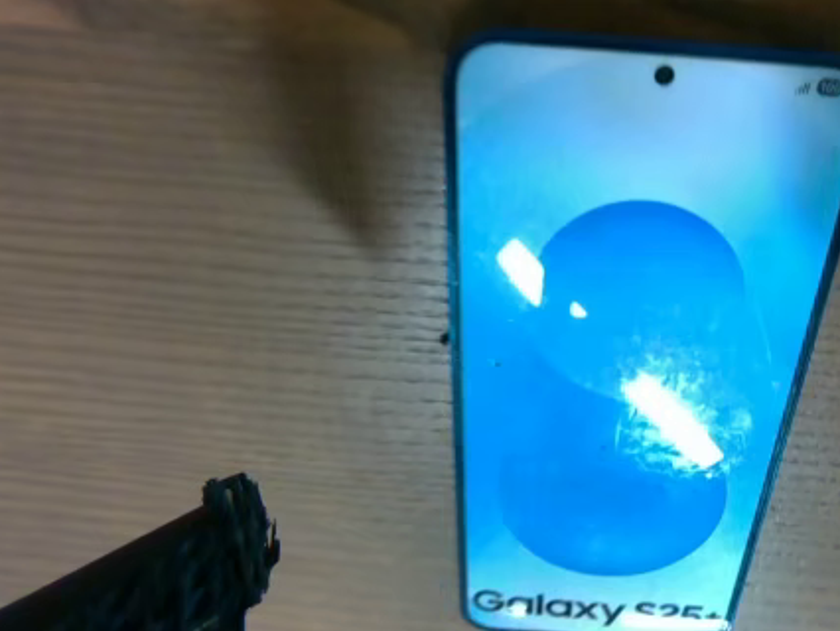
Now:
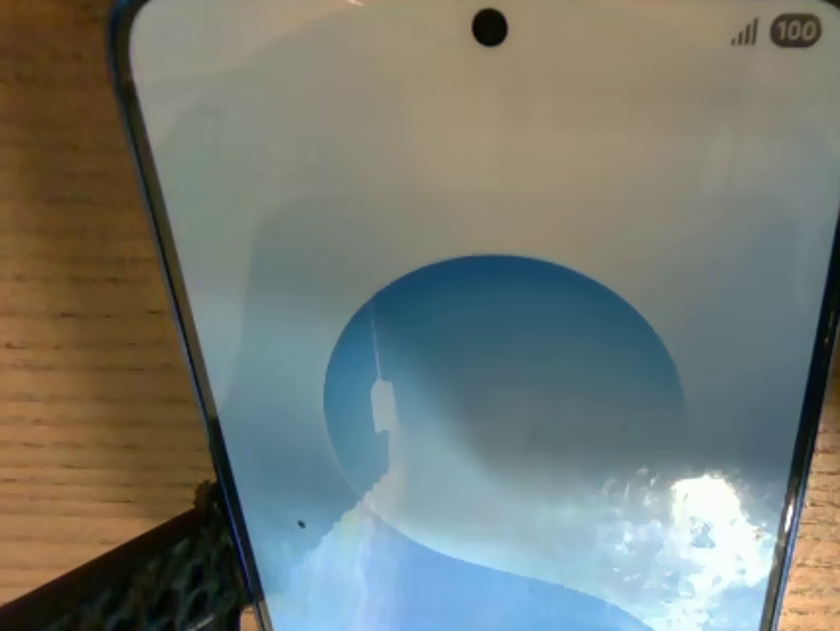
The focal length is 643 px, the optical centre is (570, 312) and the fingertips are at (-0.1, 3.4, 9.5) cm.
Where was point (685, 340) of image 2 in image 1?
[747, 253]
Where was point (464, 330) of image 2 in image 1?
[620, 248]
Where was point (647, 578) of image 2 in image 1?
[709, 409]
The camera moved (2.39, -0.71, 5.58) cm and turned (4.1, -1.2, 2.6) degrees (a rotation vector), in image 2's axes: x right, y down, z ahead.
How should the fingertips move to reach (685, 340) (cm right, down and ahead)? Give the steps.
Match in image 1: (747, 253)
Lens distortion: small
With the camera's turn undone = (747, 253) rotated by (-4.1, 1.2, -2.6) degrees = (759, 291)
Parallax in x = 759 - 685 = 74 px
Pixels from centre = 759 - 570 = 189 px
Depth = (focal length * move right - pixels from centre * move ahead) / parallax = (643 * 2.39 - 189 * 5.58) / 74 = (1536.77 - 1054.62) / 74 = 482.15 / 74 = 6.5 cm
Right of the camera = (x - centre x) * depth / focal length = (685 - 570) * 6.5 / 643 = 1.2 cm
Down from the camera = (y - centre y) * depth / focal length = (340 - 312) * 6.5 / 643 = 0.3 cm
Offset = (right, down, depth) - fingertips = (1.2, 0.3, 6.5) - (-0.1, 3.4, 9.5) = (1.3, -3.1, -3.0) cm
Between the fingers? no
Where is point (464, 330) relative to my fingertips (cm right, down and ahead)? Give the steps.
Match in image 1: (620, 248)
Lens distortion: small
With the camera's turn undone = (620, 248) rotated by (-4.1, 1.2, -2.6) degrees = (631, 292)
Parallax in x = 631 - 464 = 167 px
Pixels from centre = 631 - 570 = 61 px
Depth = (focal length * move right - pixels from centre * move ahead) / parallax = (643 * 2.39 - 61 * 5.58) / 167 = (1536.77 - 340.38) / 167 = 1196.39 / 167 = 7.2 cm
Right of the camera = (x - centre x) * depth / focal length = (464 - 570) * 7.2 / 643 = -1.2 cm
Down from the camera = (y - centre y) * depth / focal length = (330 - 312) * 7.2 / 643 = 0.2 cm
Offset = (right, down, depth) - fingertips = (-1.2, 0.2, 7.2) - (-0.1, 3.4, 9.5) = (-1.1, -3.2, -2.3) cm
Between the fingers? no
